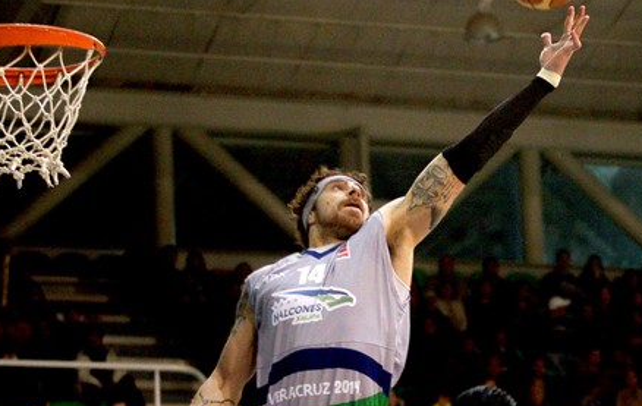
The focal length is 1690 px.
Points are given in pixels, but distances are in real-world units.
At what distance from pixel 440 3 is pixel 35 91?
5.94 meters

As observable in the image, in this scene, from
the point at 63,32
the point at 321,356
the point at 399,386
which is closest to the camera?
the point at 321,356

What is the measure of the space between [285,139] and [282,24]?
2197mm

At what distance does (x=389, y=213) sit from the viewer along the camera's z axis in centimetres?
594

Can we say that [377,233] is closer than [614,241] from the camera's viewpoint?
Yes

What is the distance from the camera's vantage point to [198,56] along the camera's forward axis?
20.9 meters

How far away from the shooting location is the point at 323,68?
22298mm

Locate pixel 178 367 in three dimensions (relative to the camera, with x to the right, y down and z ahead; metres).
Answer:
(-1.35, 1.55, 15.97)

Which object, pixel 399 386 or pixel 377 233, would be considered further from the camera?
pixel 399 386

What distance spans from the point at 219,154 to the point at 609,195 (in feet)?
18.6

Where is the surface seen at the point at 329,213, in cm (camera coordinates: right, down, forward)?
(3, 4, 606)

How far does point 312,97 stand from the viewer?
74.6 feet

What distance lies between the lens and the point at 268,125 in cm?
2234

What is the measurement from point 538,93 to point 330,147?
17.4 metres

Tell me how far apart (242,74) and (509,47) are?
11.6 feet

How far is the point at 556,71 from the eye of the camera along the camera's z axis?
579 cm

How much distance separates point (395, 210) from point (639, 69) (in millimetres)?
17870

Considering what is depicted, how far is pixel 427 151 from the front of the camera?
2351 cm

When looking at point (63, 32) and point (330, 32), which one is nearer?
point (63, 32)

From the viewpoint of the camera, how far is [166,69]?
71.7 ft

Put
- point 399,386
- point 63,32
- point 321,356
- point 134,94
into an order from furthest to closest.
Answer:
point 134,94 > point 399,386 > point 63,32 > point 321,356

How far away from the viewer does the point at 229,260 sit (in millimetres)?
22034

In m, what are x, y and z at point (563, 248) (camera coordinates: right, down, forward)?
(3.41, 0.64, 23.66)
